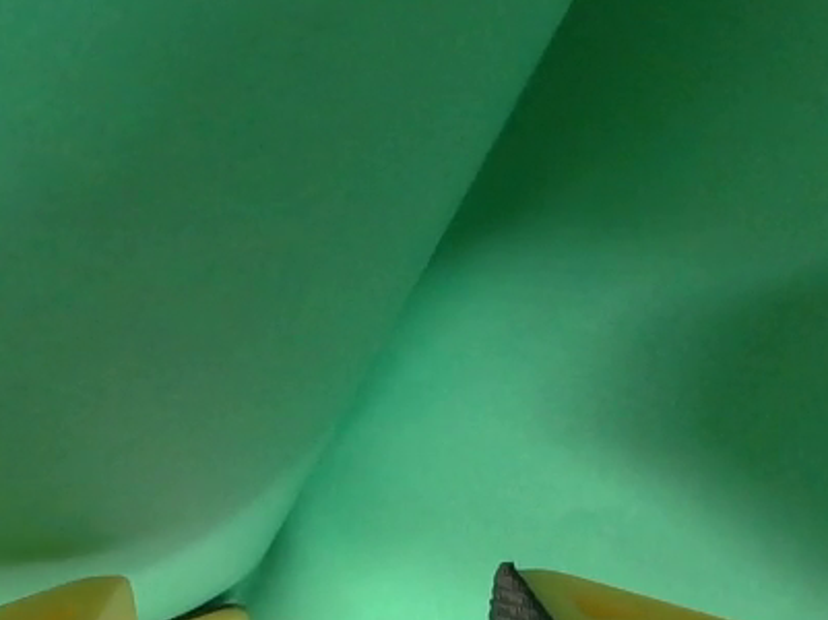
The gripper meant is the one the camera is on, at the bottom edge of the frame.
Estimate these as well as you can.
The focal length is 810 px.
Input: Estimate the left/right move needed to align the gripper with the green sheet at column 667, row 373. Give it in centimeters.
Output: right: 4.8
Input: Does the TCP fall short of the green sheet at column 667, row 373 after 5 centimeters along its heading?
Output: No.
